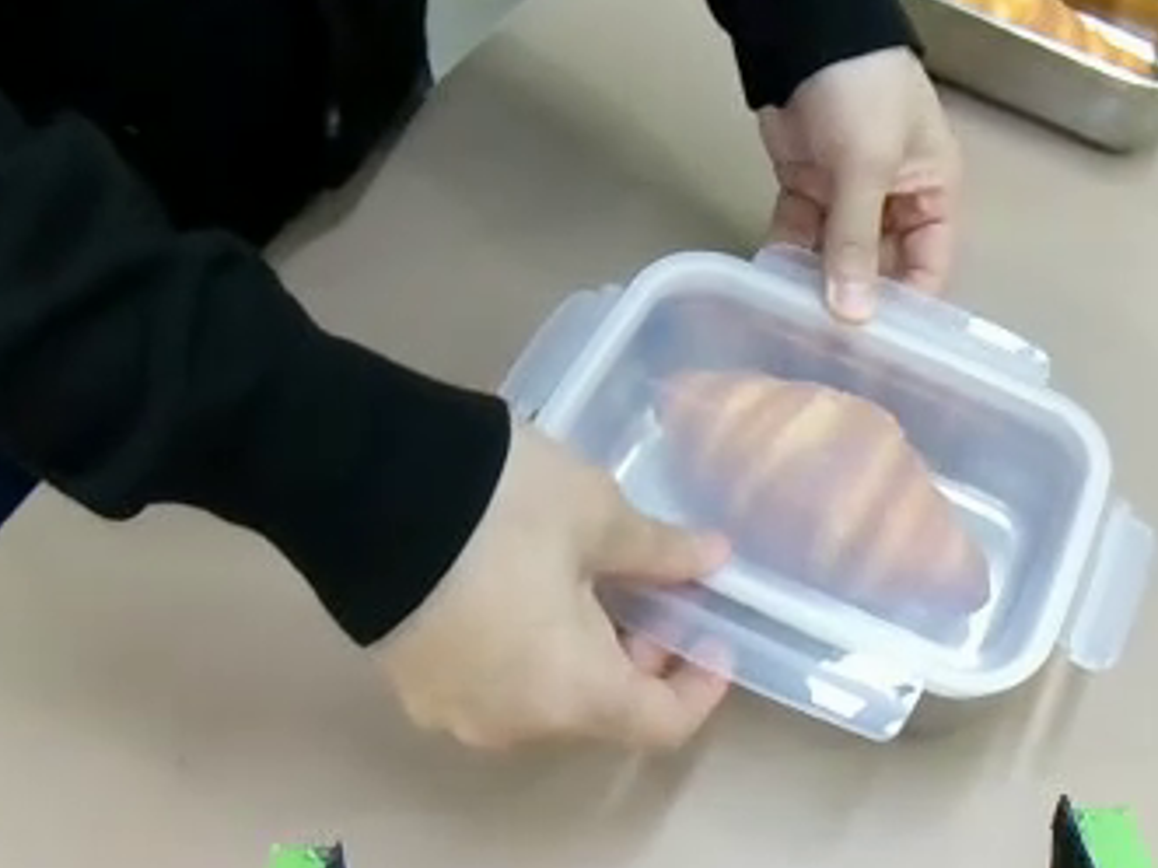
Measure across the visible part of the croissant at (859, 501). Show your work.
True span ≈ 13.0 cm
Opposite edges: (663, 418), (982, 553)
Span in the image = √((982 − 663)² + (553 − 418)²) = 346 px
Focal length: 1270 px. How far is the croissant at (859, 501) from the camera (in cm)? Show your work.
Distance from the camera = focal length × true span / span in the image = 1270 × 13.0 / 346 = 47.7 cm
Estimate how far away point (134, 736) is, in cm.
41.9
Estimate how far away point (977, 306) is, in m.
0.560
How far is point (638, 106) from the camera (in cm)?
61.6
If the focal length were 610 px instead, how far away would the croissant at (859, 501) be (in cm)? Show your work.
Distance from the camera = focal length × true span / span in the image = 610 × 13.0 / 346 = 22.9 cm
